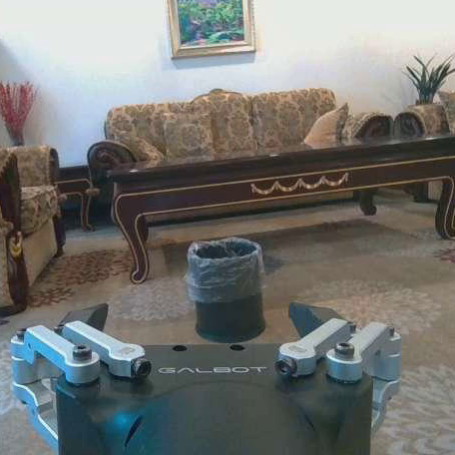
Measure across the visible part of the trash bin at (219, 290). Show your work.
Actual size: about 21.9 cm
Edge pixels: (188, 291), (261, 289)
Size in the image = sqrt((261 - 188)^2 + (291 - 289)^2) = 73 px
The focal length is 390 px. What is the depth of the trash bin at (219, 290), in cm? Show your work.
Depth = focal length * actual size / size in the image = 390 * 21.9 / 73 = 117.0 cm
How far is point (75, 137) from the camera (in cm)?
364.0
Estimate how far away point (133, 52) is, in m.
3.56
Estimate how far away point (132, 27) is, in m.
3.52
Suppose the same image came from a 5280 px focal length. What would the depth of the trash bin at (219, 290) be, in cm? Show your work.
Depth = focal length * actual size / size in the image = 5280 * 21.9 / 73 = 1584.0 cm
